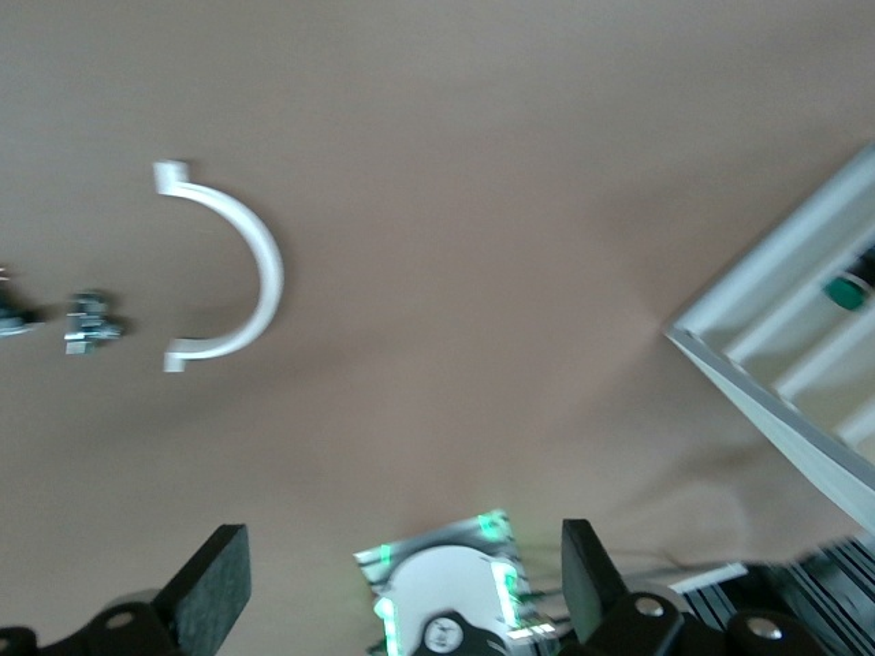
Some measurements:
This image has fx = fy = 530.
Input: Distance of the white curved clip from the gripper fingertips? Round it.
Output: 0.40 meters
